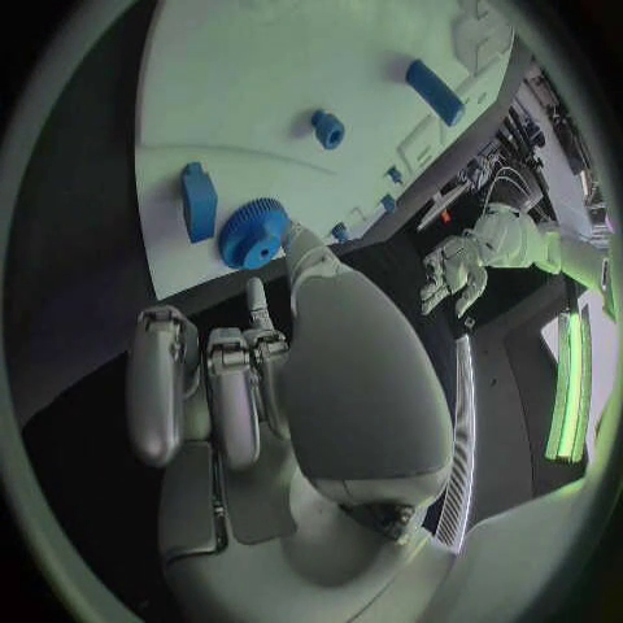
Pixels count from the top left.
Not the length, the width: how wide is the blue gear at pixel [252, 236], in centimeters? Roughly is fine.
That'd be about 5 cm.
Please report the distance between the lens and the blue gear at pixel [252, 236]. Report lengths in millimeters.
Its depth is about 116 mm.
